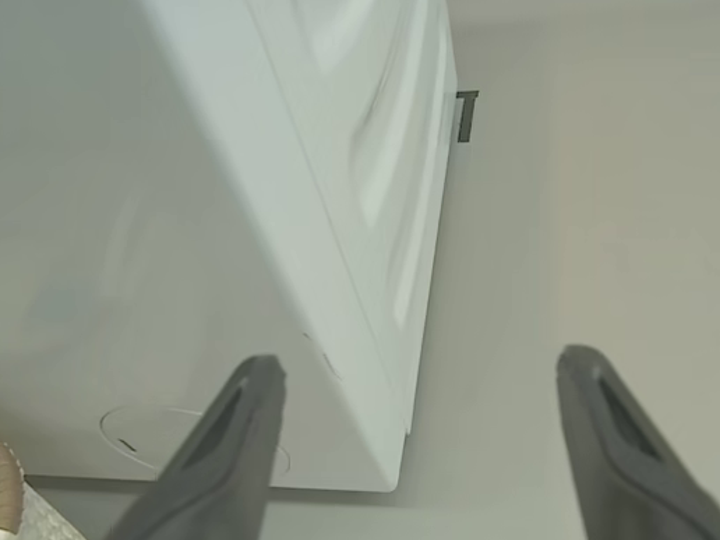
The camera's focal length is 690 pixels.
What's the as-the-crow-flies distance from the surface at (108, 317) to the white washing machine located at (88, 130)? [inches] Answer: 4.4 in
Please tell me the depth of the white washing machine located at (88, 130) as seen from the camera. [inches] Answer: 8.8 in
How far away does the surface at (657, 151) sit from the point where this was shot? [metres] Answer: 0.596 m
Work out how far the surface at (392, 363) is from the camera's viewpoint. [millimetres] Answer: 413 mm
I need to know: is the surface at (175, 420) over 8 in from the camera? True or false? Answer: true
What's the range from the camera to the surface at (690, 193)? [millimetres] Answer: 557 mm
